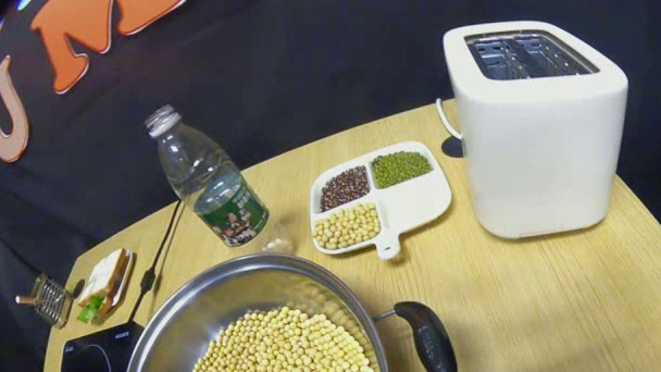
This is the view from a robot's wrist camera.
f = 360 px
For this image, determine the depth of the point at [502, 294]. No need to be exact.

20 cm.

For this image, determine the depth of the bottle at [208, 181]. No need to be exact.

27 cm.

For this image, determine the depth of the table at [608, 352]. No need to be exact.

14 cm.

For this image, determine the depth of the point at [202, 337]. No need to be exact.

27 cm.

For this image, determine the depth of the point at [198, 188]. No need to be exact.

27 cm.

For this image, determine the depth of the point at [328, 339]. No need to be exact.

22 cm.

